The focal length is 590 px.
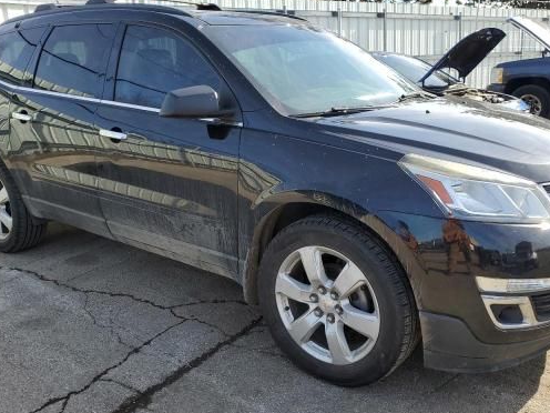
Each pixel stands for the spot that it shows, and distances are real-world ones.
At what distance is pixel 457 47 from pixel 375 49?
7170 millimetres

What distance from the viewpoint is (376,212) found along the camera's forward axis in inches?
98.6

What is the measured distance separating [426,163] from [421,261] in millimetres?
420

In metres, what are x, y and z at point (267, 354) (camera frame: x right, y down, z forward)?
(-0.04, 0.81, 3.19)

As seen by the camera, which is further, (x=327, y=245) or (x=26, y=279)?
(x=26, y=279)

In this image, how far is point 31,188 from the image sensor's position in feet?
14.5

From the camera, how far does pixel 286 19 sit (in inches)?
158

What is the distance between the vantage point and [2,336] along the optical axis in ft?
11.4

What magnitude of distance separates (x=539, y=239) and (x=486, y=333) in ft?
1.46

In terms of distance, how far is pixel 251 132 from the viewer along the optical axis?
299 centimetres

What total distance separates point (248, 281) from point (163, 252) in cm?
76

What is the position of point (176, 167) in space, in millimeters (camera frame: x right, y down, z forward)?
(-551, -221, 3310)

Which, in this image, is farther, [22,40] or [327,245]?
[22,40]

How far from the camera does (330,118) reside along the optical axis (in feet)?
9.76

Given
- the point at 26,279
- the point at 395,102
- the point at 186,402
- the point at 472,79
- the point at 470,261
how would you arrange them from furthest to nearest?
the point at 472,79 → the point at 26,279 → the point at 395,102 → the point at 186,402 → the point at 470,261

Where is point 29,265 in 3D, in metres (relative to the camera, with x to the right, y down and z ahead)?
(-1.91, 0.46, 4.60)

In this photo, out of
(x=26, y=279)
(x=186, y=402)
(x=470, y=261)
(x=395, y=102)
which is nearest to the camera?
(x=470, y=261)

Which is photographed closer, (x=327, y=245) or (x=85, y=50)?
(x=327, y=245)

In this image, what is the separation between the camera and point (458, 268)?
2365 millimetres

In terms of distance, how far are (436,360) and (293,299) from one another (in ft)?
2.47

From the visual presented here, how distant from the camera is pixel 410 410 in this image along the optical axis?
266cm

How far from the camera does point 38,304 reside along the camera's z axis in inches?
153

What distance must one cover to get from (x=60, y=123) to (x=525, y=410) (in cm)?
327
